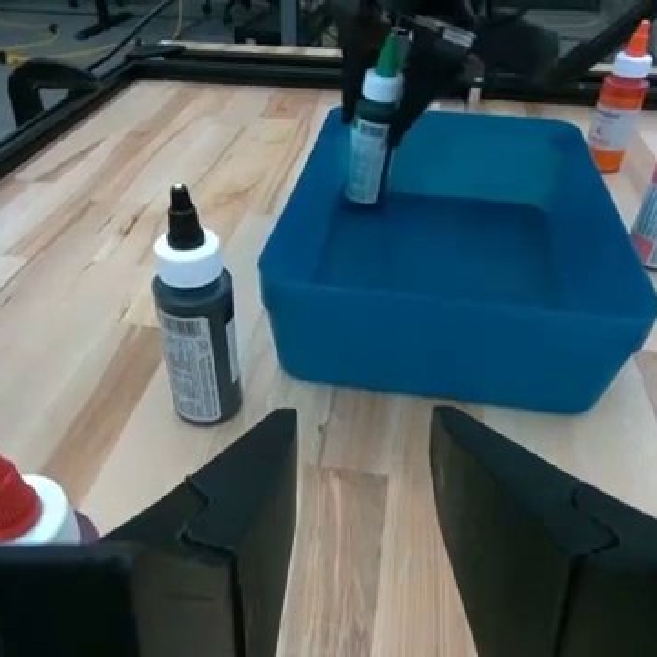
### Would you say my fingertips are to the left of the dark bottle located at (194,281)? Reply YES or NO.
NO

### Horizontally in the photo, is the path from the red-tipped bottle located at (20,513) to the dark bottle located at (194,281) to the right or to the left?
right

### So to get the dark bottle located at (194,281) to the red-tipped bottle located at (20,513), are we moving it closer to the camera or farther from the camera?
closer

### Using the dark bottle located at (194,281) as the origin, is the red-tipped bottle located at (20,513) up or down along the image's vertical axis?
down

